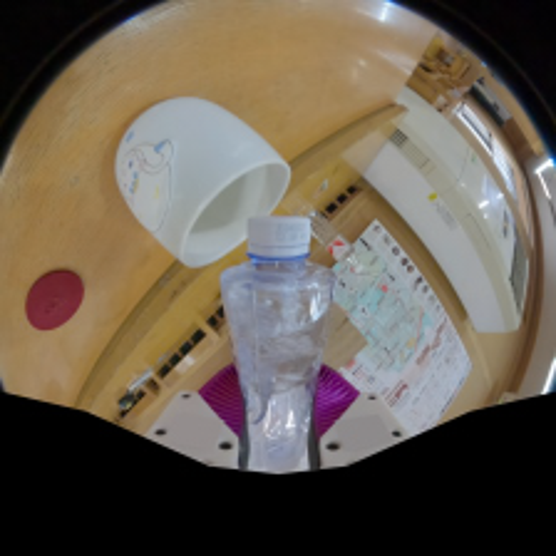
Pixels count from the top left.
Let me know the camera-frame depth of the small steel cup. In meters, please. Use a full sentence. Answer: I don't see a small steel cup.
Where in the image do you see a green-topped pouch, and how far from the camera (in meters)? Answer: I don't see the green-topped pouch anywhere in the frame.
